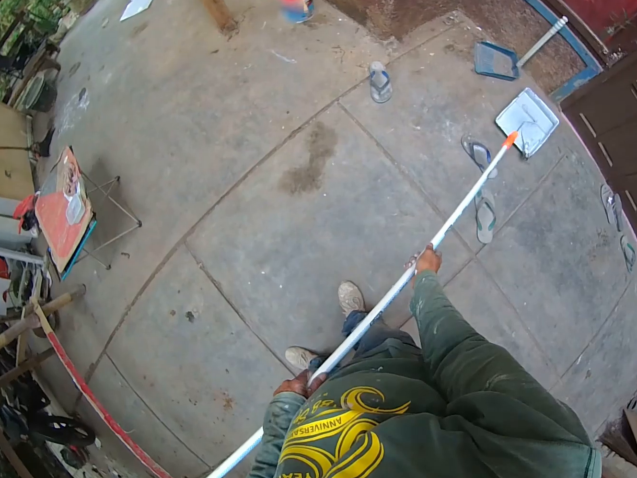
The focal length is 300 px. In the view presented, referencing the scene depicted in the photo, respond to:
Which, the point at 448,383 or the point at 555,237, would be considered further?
the point at 555,237

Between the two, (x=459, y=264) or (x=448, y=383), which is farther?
(x=459, y=264)

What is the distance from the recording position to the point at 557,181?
1190mm

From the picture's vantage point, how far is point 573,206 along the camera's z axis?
1.158 meters

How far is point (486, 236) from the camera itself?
1.213 metres

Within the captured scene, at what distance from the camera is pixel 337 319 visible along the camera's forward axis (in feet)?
4.244

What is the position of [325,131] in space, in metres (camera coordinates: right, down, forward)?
(0.022, -0.500, 1.323)

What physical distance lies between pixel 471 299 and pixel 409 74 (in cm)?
115.8

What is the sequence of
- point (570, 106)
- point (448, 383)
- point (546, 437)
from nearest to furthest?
point (546, 437) → point (448, 383) → point (570, 106)

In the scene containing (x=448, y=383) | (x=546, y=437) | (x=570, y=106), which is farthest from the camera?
(x=570, y=106)

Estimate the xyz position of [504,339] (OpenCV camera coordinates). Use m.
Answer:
(0.913, 0.509, 1.204)

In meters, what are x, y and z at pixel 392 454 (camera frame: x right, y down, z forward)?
(0.062, 0.205, 0.220)

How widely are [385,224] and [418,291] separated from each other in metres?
0.752

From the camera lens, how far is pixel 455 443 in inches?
7.52

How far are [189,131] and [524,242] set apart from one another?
5.971 feet

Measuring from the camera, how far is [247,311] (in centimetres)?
134.5

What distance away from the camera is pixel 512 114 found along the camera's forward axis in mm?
1188

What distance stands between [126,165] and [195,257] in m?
0.803

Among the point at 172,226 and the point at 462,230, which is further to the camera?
the point at 172,226

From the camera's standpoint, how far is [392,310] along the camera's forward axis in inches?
51.63

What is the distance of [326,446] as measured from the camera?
0.297m

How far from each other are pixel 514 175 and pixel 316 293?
1113mm

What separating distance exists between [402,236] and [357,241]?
20.4cm
